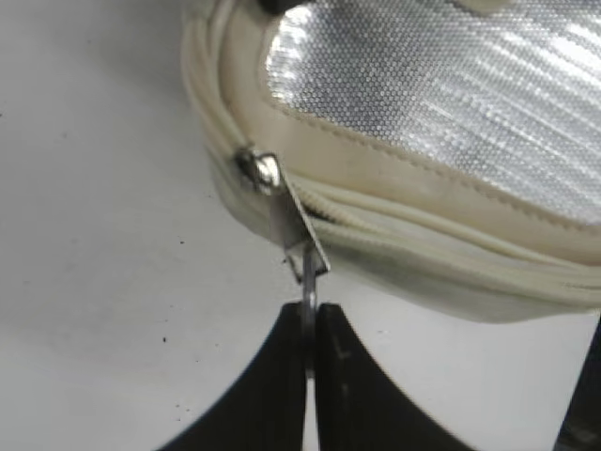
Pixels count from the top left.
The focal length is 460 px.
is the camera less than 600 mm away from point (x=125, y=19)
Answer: yep
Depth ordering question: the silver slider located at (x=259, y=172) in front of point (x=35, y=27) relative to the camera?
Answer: yep
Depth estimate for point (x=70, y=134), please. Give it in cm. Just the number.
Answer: 23.1
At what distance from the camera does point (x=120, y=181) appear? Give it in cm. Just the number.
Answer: 23.3
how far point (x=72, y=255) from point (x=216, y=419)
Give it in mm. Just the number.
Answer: 186
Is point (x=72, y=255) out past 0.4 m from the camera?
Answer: nope
